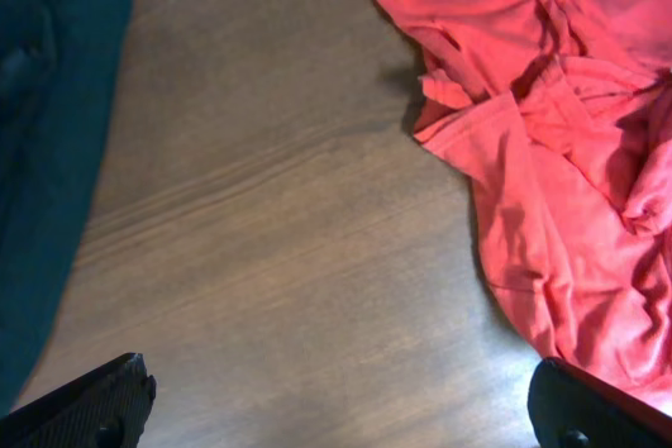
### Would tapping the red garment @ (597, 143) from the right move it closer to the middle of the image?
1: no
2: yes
2

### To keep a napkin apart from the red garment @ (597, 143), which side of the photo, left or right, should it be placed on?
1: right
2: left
2

